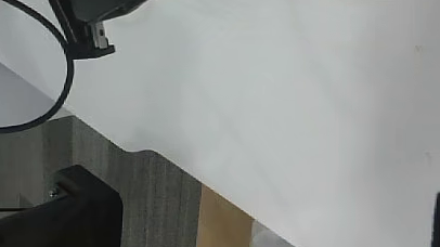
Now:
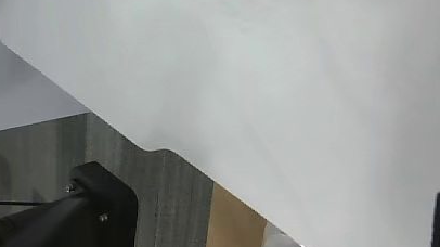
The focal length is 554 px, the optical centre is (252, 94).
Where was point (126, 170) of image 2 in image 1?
[112, 173]
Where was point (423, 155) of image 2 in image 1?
[402, 146]
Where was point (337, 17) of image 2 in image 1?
[314, 13]
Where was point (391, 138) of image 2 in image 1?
[371, 130]
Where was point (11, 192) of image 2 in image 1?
out of view
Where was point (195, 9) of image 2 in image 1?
[173, 8]
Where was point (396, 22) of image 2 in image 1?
[371, 15]
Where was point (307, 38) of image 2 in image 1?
[285, 34]
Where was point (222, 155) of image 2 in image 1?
[205, 154]
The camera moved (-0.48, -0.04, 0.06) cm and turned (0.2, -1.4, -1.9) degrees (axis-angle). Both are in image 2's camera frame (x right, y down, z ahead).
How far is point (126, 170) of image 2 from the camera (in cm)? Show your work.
Match in image 1: (112, 173)
Lens distortion: small
With the camera's turn undone = (112, 173) rotated by (-0.2, 1.4, 1.9) degrees = (124, 170)
Disparity in x = 124 - 126 = -2 px, too small to triangulate
Depth by eye: about 203.4 cm
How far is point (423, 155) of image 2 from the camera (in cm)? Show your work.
Match in image 1: (402, 146)
Lens distortion: small
With the camera's turn undone = (402, 146) rotated by (-0.2, 1.4, 1.9) degrees = (415, 154)
Disparity in x = 415 - 423 = -8 px, too small to triangulate
Depth by eye: about 35.1 cm
